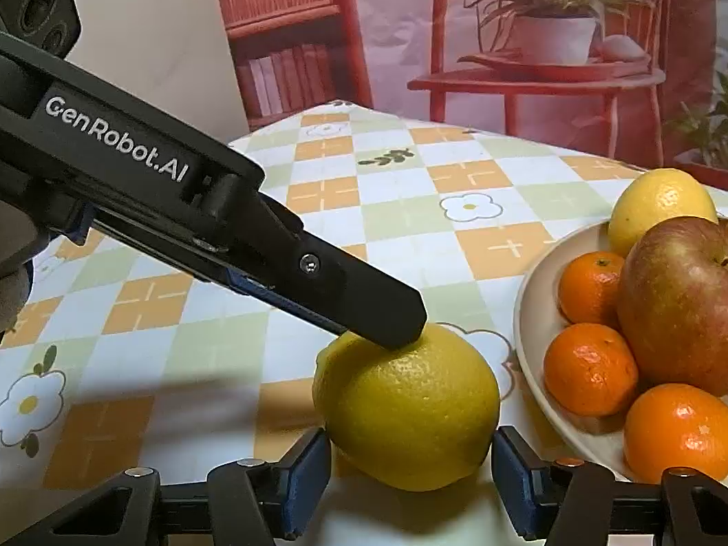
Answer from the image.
Question: Pushing the orange at <677, 423> from its left side in the image, would it travel toward the edge or the middle of the photo?
Answer: the edge

Question: If the photo were rotated 90 degrees clockwise, which would be further right: the orange at <677, 423> or the brownish apple at <700, 306>?
Answer: the brownish apple

Question: If you scanned the image starting at its left edge, which would you reach last, the orange at <677, 423> or the lemon at <413, 414>?
Answer: the orange

Question: To drag a selection box from the center of the orange at <677, 423> to the center of the brownish apple at <700, 306> in top-origin pixel coordinates, would the y displacement be positive or negative?
Answer: negative

Question: Would turning the camera to the right make the brownish apple at <700, 306> drift toward the edge of the frame?
Answer: no

Question: Of the two ends of the x-interval covering the lemon at <413, 414> and the brownish apple at <700, 306>, which, left or right, is set by the brownish apple at <700, 306>?
Answer: right

